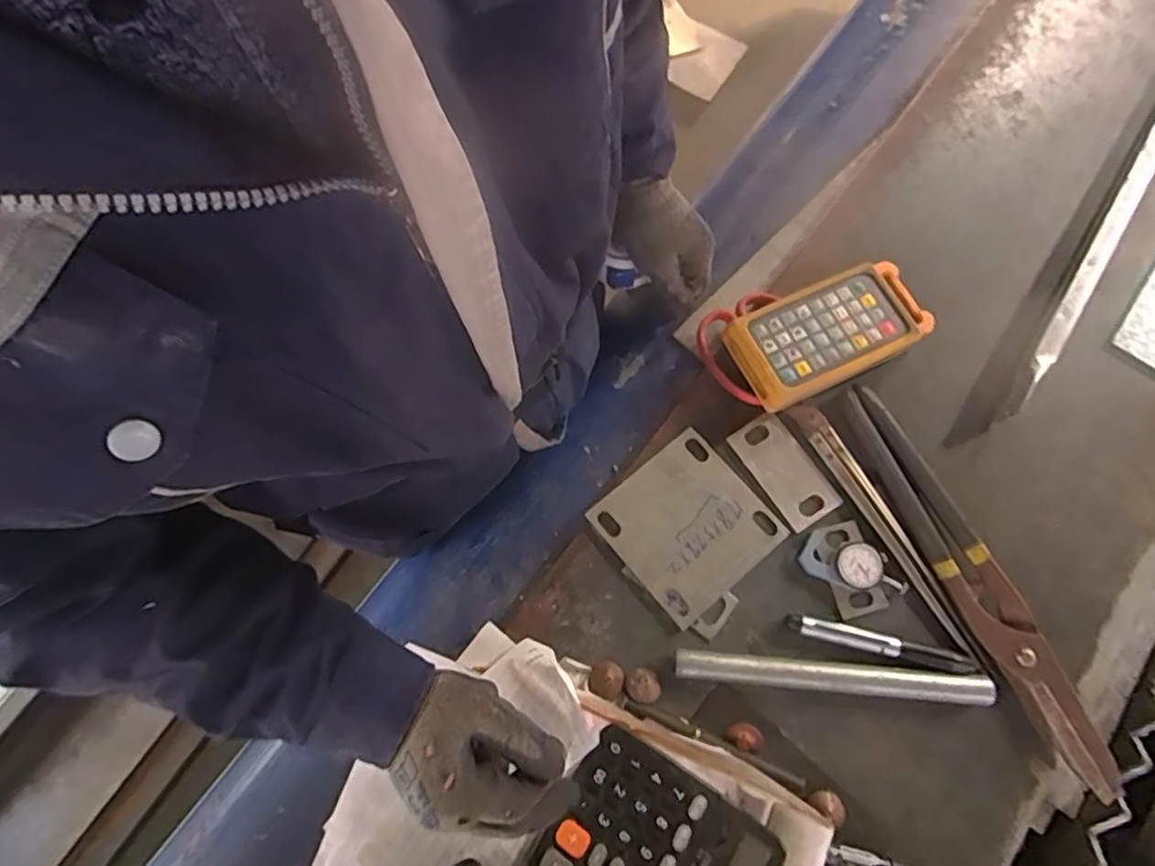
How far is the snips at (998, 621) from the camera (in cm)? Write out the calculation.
Edges: (846, 390), (1119, 797)
Physical span across the line of sight: about 39.6 cm
Span in the image = sqrt((1119 - 846)^2 + (797 - 390)^2) = 490 px
Focal length: about 640 px
Depth = focal length * physical span / span in the image = 640 * 39.6 / 490 = 51.7 cm
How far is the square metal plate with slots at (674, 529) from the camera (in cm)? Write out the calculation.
Edges: (635, 471), (737, 582)
Physical span across the line of sight: about 12.7 cm
Span in the image = sqrt((737 - 635)^2 + (582 - 471)^2) = 151 px
Depth = focal length * physical span / span in the image = 640 * 12.7 / 151 = 53.8 cm
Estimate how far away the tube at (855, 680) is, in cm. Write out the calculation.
Edges: (674, 664), (996, 692)
Physical span across the line of sight: about 25.0 cm
Span in the image = sqrt((996 - 674)^2 + (692 - 664)^2) = 323 px
Depth = focal length * physical span / span in the image = 640 * 25.0 / 323 = 49.5 cm
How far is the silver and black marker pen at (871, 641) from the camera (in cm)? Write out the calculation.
Edges: (785, 621), (981, 670)
Physical span across the line of sight: about 15.9 cm
Span in the image = sqrt((981 - 785)^2 + (670 - 621)^2) = 202 px
Depth = focal length * physical span / span in the image = 640 * 15.9 / 202 = 50.4 cm
